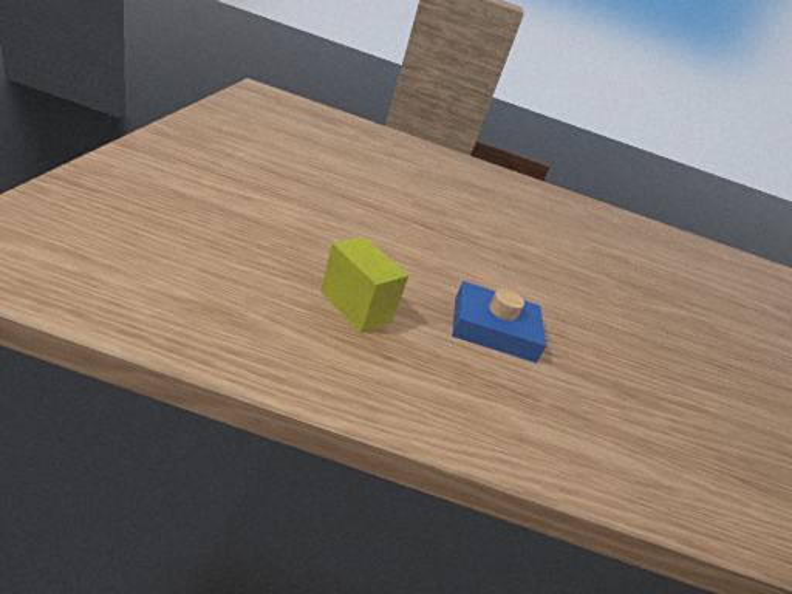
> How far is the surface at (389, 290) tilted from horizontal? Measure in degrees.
89
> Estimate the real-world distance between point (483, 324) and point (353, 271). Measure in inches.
4
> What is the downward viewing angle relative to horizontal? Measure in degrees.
35
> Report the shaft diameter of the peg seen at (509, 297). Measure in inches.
1
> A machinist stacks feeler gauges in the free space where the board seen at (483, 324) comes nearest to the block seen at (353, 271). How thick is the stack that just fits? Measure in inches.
2
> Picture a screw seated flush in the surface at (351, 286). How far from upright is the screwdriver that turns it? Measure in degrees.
90
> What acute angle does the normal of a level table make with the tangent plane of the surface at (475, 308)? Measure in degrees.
90
